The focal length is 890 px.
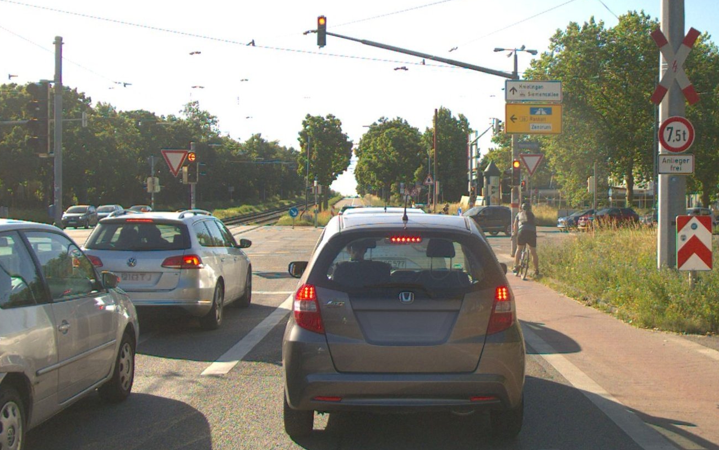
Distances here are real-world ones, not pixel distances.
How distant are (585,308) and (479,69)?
40.8 ft

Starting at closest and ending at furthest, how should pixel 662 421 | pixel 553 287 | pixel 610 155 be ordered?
pixel 662 421
pixel 553 287
pixel 610 155

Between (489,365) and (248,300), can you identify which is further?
(248,300)

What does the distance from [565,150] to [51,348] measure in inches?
2909

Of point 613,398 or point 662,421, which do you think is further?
point 613,398

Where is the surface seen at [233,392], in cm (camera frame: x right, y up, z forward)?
(-106, -135, 766)

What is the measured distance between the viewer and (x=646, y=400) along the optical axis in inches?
285

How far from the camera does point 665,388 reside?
25.8 feet

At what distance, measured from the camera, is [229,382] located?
812 cm

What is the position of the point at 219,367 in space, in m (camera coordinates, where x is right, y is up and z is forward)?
(-1.36, -1.33, 8.84)

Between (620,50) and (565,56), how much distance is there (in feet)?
15.6

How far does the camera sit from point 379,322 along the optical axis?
5.80 m

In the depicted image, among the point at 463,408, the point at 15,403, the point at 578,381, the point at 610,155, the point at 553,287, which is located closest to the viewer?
the point at 15,403

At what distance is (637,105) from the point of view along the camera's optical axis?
240 feet

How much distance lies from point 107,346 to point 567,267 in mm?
13508

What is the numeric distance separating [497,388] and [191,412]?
2.53 m

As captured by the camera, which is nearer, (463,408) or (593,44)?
(463,408)

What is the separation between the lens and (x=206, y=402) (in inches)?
288

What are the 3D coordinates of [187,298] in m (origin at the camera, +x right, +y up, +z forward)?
(-2.09, -0.84, 11.00)

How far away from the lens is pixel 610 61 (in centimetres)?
7477

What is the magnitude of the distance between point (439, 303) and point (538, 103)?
2501cm

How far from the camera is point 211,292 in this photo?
11354 millimetres

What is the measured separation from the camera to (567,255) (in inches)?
760
